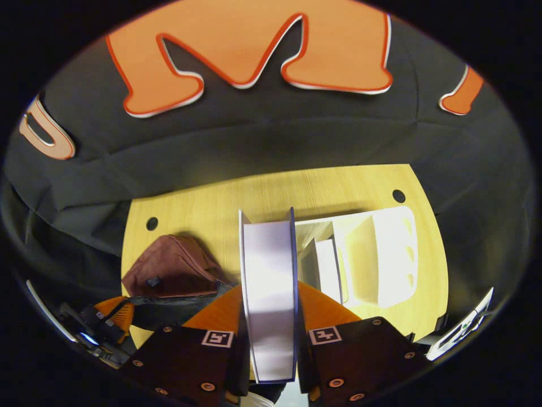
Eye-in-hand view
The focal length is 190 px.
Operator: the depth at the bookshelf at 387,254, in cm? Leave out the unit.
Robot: 28.7
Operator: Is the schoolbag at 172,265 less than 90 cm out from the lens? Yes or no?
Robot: yes
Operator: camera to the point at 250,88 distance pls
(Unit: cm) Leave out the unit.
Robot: 18.5
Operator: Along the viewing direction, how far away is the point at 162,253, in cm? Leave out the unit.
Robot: 38.0
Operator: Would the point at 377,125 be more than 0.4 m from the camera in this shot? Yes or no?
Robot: no
